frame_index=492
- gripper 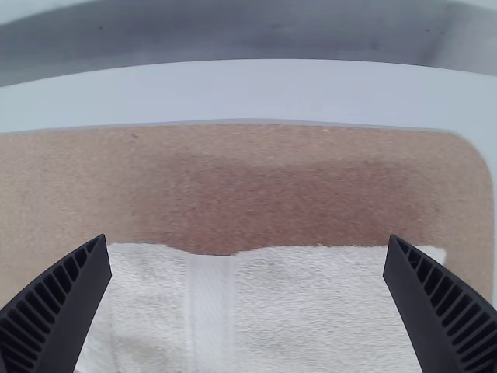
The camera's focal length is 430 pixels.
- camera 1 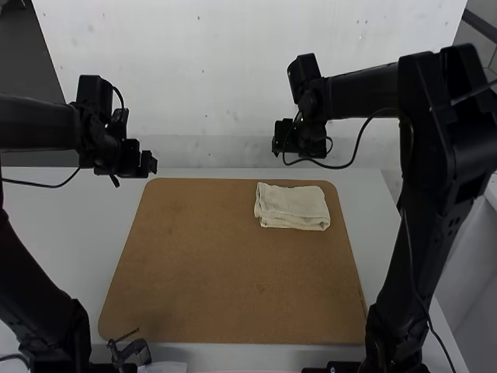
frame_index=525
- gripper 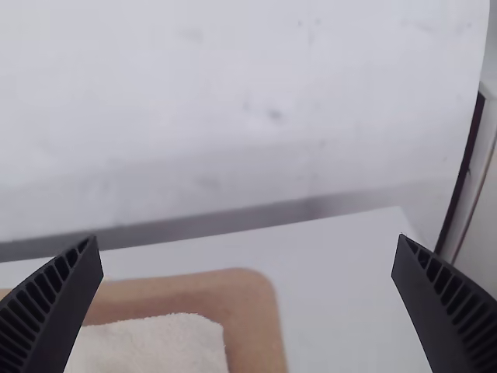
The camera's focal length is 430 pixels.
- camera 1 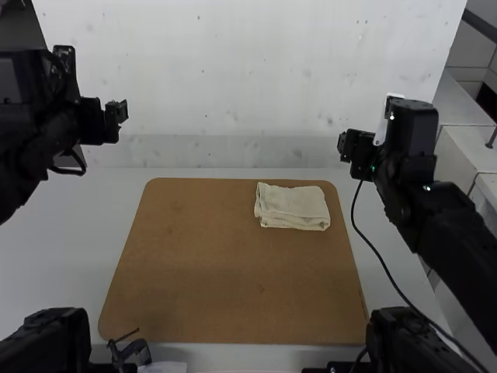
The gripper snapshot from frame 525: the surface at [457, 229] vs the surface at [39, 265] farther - the surface at [457, 229]
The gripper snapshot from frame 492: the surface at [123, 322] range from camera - 0.268 meters
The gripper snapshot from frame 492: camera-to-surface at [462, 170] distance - 0.275 meters
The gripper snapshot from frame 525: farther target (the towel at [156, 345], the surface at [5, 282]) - the surface at [5, 282]
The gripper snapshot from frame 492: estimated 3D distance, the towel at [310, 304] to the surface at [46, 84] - 0.276 meters
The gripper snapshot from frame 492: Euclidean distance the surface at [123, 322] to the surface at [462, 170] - 0.261 meters
